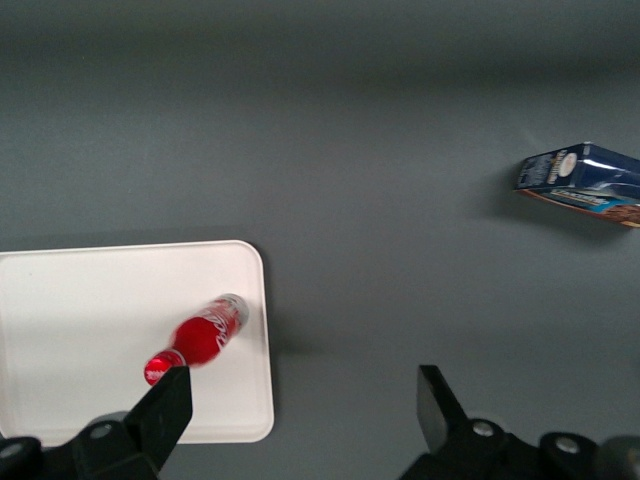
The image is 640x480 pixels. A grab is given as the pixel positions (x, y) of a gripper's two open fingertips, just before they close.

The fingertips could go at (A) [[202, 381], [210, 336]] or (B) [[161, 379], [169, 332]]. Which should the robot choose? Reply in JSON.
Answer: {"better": "B", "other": "misses"}

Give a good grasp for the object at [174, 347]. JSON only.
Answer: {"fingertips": [[169, 336], [184, 368]]}

